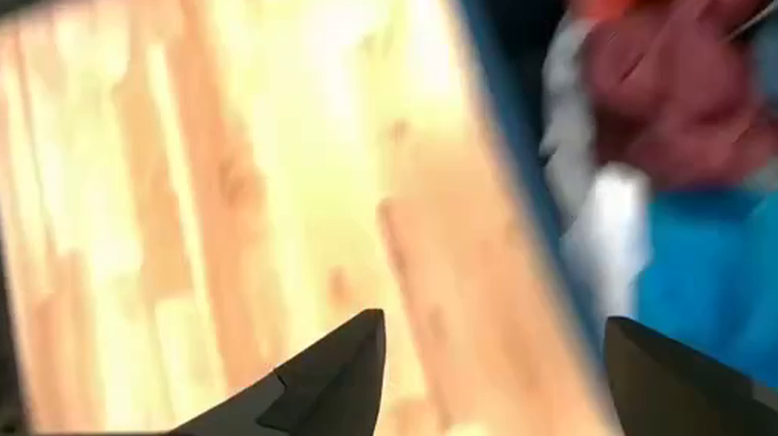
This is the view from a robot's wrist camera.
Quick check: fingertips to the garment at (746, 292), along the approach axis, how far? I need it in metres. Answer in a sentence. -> For the fingertips to be even with the garment at (746, 292), the arm must advance 0.087 m.
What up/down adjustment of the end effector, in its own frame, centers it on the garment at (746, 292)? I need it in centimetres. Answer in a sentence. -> In the end effector's frame, the vertical correction needed to align with the garment at (746, 292) is 3.1 cm down.
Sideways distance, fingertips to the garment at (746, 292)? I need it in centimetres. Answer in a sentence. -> Measured sideways from the fingers, the position of the garment at (746, 292) is 11.0 cm to the right.
